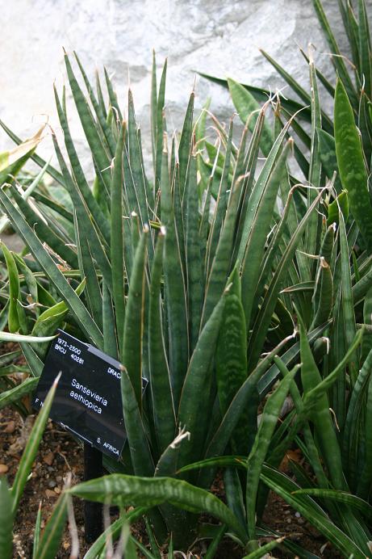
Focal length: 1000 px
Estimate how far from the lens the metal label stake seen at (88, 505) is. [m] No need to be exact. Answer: 0.99 metres.
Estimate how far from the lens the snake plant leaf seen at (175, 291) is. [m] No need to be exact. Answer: 0.89 metres.
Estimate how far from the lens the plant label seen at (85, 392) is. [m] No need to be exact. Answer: 0.92 metres.
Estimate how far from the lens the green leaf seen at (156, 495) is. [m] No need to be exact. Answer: 0.77 metres.
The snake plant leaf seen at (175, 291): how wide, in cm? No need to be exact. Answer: 2 centimetres.
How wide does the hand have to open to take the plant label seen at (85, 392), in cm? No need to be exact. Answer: 8 centimetres.
